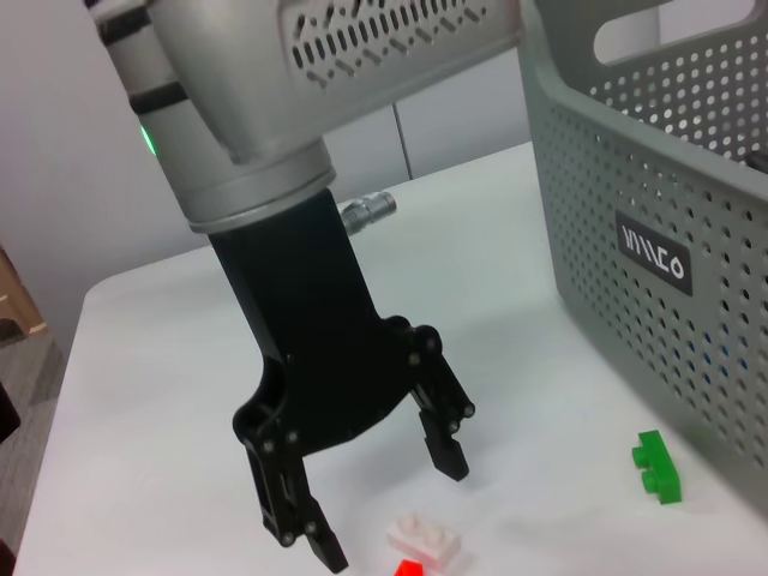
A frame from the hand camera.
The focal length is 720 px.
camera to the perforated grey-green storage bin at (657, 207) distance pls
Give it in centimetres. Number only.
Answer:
28.7
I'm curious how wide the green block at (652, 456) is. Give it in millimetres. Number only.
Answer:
14
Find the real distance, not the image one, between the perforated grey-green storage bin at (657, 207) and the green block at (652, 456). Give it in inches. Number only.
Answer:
4.6
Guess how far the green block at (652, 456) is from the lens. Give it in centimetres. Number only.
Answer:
33.0
